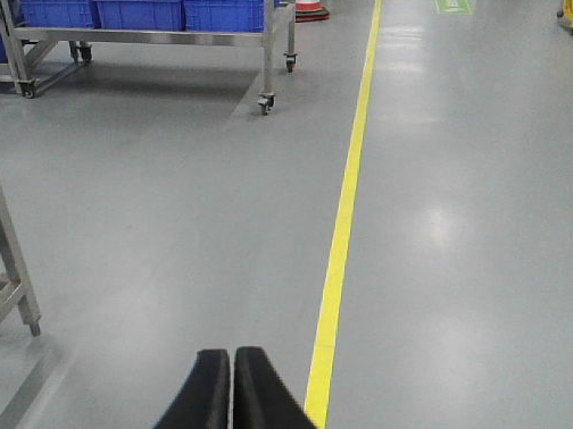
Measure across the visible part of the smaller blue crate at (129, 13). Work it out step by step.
Real size ≈ 46.5 cm
Edge pixels: (99, 13), (183, 13)
Size in the image = 183 - 99 = 84 px
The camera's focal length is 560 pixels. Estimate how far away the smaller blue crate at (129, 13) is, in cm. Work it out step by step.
Distance from the camera = focal length * real size / size in the image = 560 * 46.5 / 84 = 310.0 cm
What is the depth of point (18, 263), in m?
1.47
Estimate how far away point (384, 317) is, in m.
1.62
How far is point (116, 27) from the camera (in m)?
3.00
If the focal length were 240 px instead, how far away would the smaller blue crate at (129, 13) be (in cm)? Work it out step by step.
Distance from the camera = focal length * real size / size in the image = 240 * 46.5 / 84 = 132.9 cm
